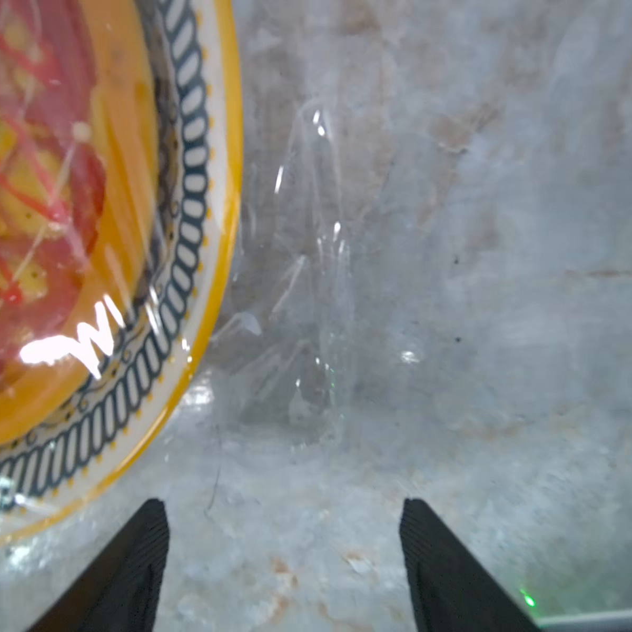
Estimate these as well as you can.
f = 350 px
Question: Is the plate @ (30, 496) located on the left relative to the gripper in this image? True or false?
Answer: true

